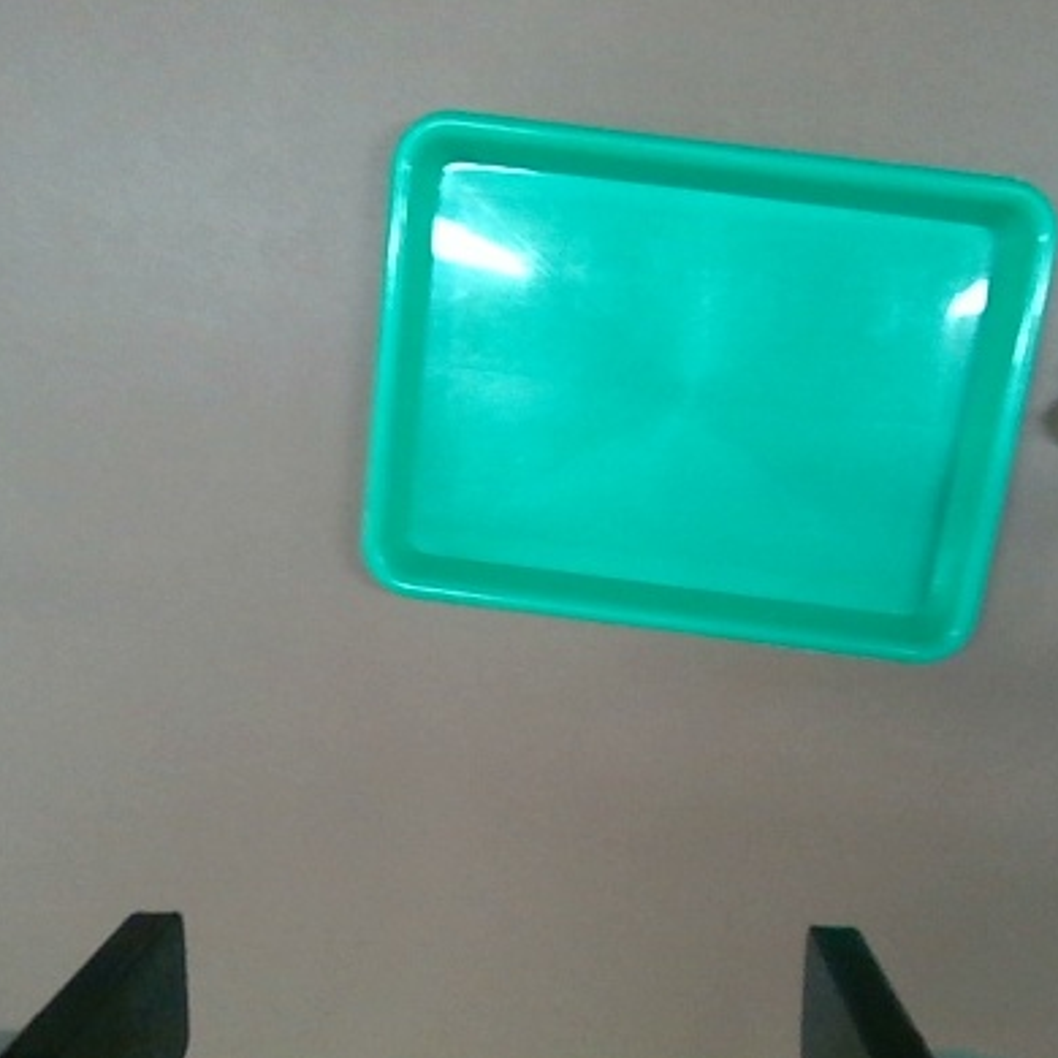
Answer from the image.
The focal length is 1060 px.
Q: How about the green tray, does it exceed 0.2 m across?
A: Yes
Q: Let me know the depth of the green tray. Measure in m.
A: Roughly 0.571 m
